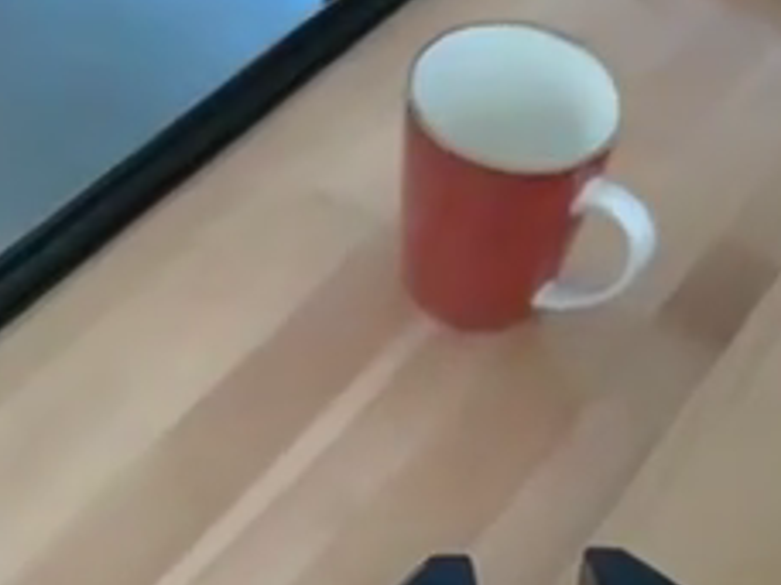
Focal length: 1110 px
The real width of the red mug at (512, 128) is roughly 3.7 inches.
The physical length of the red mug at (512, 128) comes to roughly 5.4 inches.
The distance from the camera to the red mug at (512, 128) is 18.1 inches.
